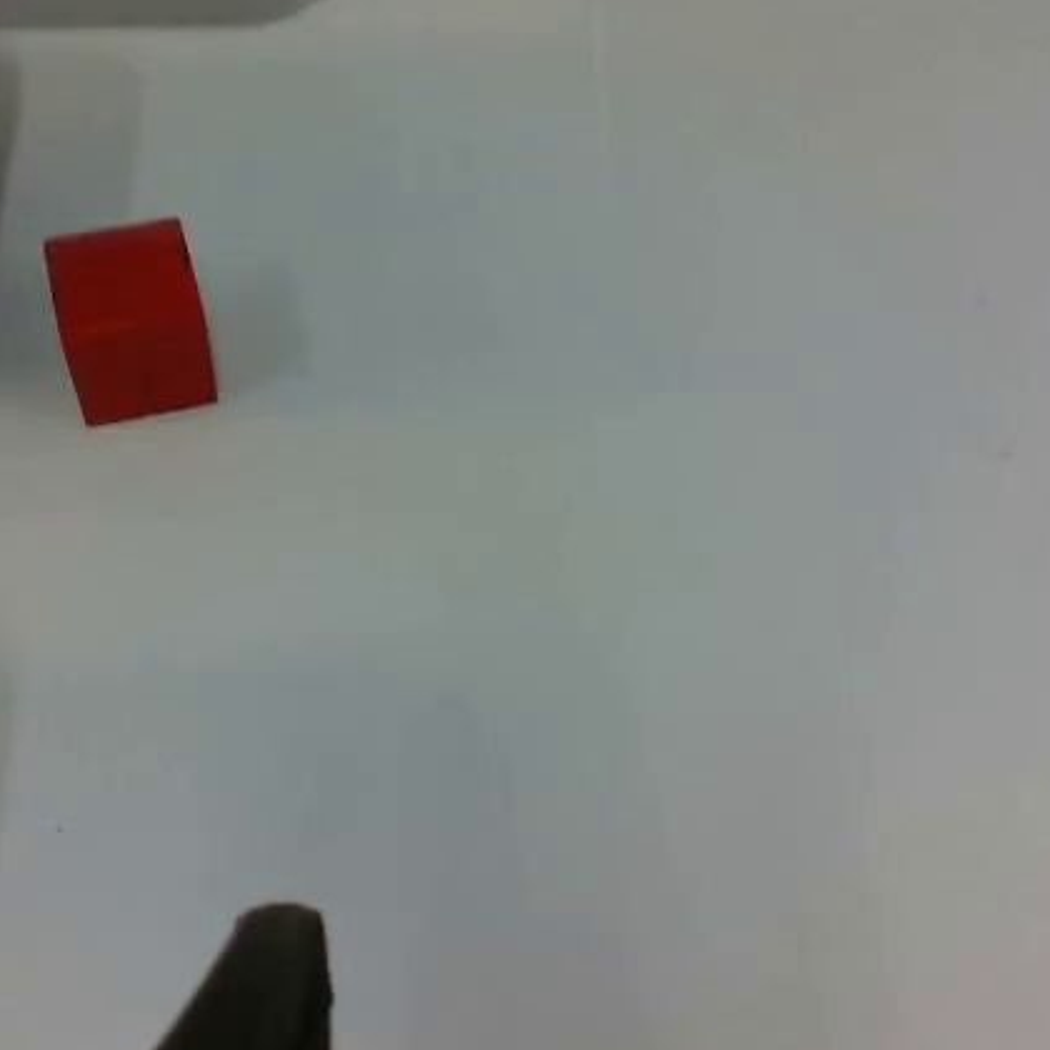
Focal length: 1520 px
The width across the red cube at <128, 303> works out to 1.9 inches.
